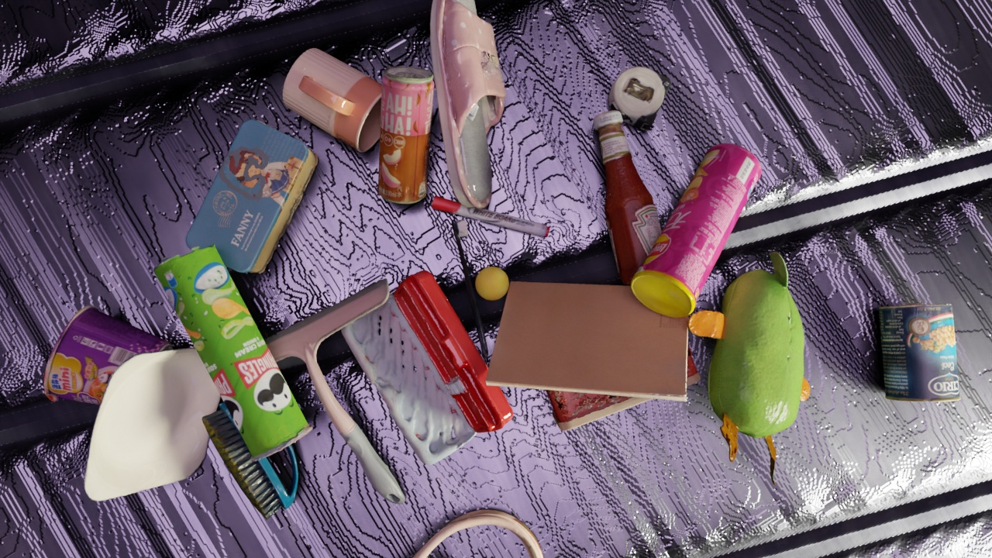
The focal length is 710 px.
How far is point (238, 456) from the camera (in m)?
0.797
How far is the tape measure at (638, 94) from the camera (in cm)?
86.3
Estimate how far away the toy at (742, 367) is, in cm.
79.8
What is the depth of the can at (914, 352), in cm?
82.6
